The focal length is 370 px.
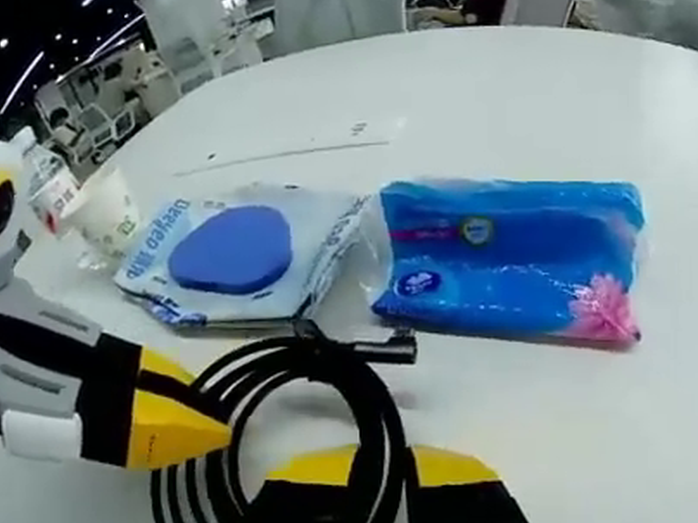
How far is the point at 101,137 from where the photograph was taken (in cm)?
334.7

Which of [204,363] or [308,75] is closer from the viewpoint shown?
[204,363]

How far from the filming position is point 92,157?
3.49 meters

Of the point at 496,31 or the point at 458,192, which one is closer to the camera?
the point at 458,192

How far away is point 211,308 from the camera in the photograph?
0.735ft

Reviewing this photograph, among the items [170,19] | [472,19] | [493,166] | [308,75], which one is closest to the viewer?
[493,166]

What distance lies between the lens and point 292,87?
0.60 metres

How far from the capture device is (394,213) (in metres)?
0.19

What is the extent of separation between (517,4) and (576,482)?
144.5 cm

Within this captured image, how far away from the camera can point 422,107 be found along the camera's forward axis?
38.3 centimetres

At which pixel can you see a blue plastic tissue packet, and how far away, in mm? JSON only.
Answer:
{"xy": [510, 258], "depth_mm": 172}

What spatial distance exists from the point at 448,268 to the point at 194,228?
220mm

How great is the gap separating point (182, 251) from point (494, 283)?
233mm

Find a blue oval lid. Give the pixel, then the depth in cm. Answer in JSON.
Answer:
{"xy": [239, 252], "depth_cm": 25.1}

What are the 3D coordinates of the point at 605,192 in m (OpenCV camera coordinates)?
(0.124, -0.036, 0.143)

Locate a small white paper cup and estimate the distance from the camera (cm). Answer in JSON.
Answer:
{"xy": [109, 214], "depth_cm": 28.2}

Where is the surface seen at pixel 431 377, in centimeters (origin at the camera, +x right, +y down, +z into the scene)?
(3.8, 5.4, 16.2)

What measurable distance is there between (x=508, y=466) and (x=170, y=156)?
0.61 m

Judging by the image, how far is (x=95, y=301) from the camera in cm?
29.7

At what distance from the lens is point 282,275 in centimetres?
23.1
